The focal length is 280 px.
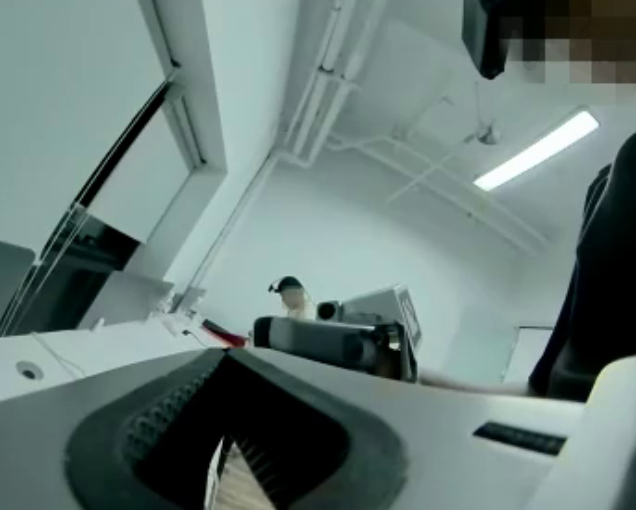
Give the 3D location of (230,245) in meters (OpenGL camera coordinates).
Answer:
(-0.939, 0.090, -2.955)

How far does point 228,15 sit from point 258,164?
80.29 inches

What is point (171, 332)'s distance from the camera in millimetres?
1421

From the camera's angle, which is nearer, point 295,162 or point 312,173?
point 295,162

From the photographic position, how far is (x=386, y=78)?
2.529 meters

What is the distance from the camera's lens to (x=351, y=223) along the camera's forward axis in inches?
131.75

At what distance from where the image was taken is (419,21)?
185.3 centimetres

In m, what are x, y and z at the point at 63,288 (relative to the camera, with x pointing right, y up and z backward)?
(-1.039, -0.183, -0.858)

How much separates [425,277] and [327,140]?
78.35 inches

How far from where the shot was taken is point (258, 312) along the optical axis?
9.667 ft

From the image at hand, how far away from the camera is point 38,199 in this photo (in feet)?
1.556

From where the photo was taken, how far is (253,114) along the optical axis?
4.967 feet

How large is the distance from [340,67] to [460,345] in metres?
3.371

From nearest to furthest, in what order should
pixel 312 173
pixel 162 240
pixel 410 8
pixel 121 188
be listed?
1. pixel 121 188
2. pixel 162 240
3. pixel 410 8
4. pixel 312 173

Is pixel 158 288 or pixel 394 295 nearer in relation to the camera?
pixel 394 295

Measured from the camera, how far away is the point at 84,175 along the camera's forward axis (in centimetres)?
61.3

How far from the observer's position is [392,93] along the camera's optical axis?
8.855 feet

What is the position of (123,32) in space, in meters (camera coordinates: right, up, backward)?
(-0.470, 0.590, -0.465)

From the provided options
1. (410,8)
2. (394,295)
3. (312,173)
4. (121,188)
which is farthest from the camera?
(312,173)

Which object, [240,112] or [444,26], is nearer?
[240,112]

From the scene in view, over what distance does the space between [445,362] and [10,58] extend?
4.192m

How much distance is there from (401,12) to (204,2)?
2.049 metres

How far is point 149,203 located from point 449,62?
2633mm
